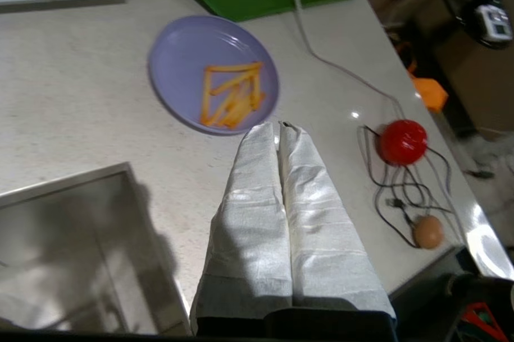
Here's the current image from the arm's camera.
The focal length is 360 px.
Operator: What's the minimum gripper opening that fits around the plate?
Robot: 19.5 cm
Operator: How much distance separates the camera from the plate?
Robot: 54.9 cm
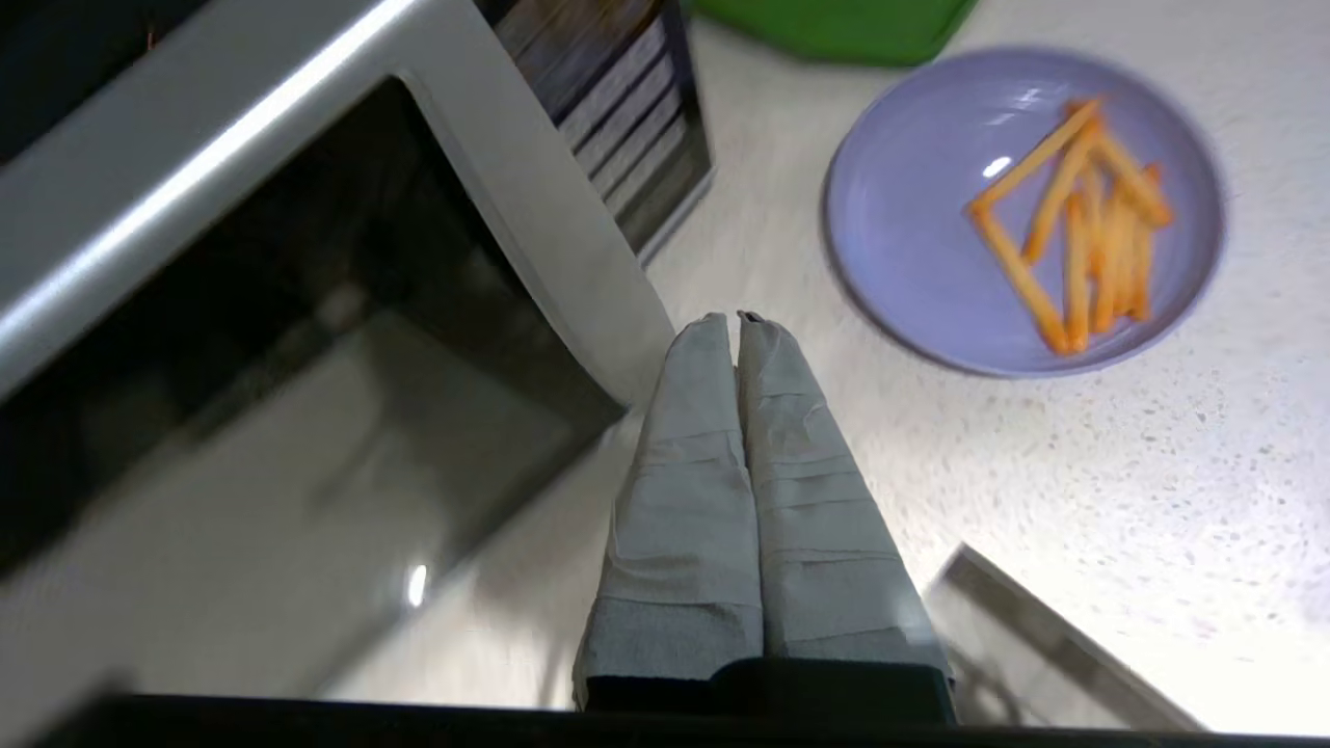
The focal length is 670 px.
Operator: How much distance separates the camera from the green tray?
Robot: 42.6 cm
